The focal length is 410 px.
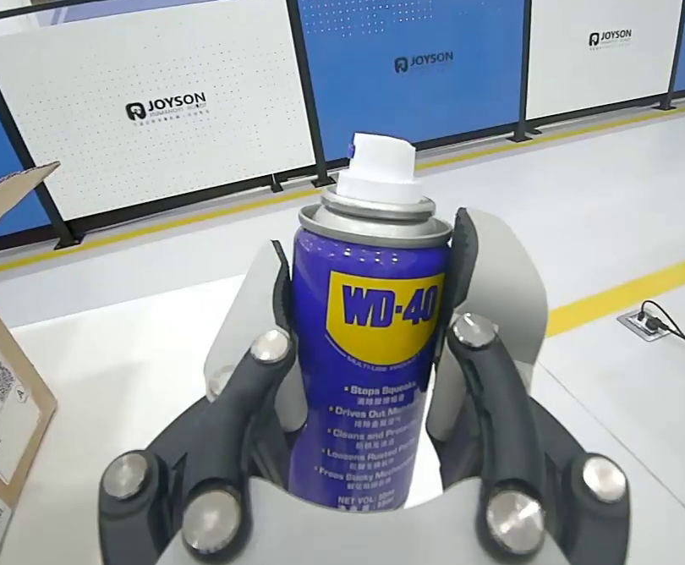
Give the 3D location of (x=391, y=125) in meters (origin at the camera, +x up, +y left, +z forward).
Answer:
(0.948, -0.295, 2.469)

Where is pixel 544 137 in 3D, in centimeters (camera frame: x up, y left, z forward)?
(93.5, -134.9, 254.0)

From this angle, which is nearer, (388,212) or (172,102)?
(388,212)

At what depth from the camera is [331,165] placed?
2516mm

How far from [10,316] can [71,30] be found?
1310 mm

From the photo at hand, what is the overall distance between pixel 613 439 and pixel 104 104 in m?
2.50

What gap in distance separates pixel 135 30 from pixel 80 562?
2298 mm

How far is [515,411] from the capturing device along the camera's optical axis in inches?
2.90

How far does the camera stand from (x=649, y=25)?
2.40 m

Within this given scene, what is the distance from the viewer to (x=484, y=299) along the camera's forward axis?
0.09 meters

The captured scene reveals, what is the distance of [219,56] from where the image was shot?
206.1 cm

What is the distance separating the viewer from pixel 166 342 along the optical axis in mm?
466

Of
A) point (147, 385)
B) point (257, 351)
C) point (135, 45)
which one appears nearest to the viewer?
point (257, 351)

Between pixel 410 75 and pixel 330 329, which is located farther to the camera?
pixel 410 75

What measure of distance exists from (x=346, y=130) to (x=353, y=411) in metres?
2.50

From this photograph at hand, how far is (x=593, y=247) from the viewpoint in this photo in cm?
148.6

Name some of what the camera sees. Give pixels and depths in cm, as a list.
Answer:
- blue spray can (364, 319): 9.9 cm

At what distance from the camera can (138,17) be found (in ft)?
6.20
